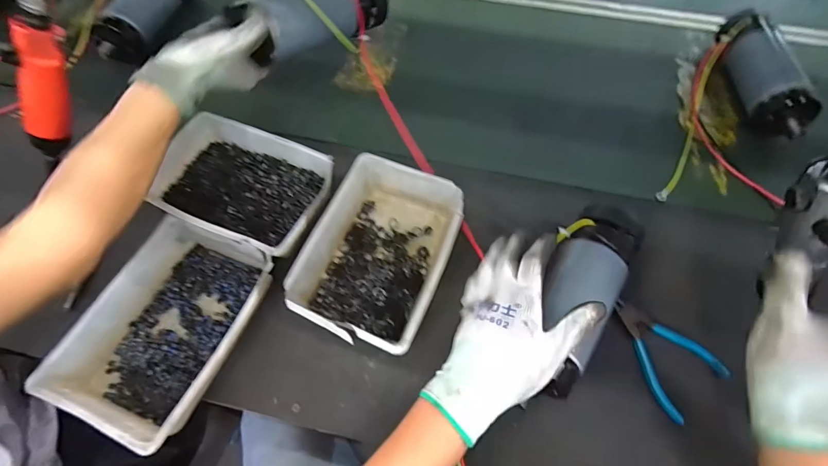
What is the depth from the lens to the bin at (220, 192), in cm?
49.6
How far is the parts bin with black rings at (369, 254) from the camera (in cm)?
45.2
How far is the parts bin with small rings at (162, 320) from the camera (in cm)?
41.1
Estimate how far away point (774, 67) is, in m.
0.583
